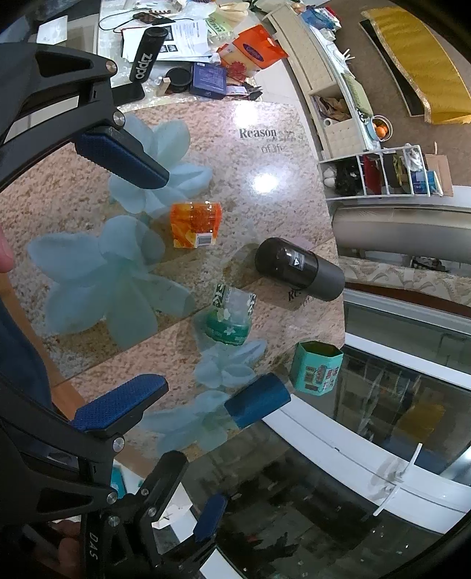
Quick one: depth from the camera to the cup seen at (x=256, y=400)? 37.4cm.
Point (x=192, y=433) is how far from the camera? 37.3cm.
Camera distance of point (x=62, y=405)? 23.9cm.
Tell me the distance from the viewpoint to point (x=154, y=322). 30.5cm.
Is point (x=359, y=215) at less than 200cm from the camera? Yes.
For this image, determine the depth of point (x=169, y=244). 29.8cm.
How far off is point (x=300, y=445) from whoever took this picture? 60.7cm.
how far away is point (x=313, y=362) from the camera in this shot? 40.2cm.
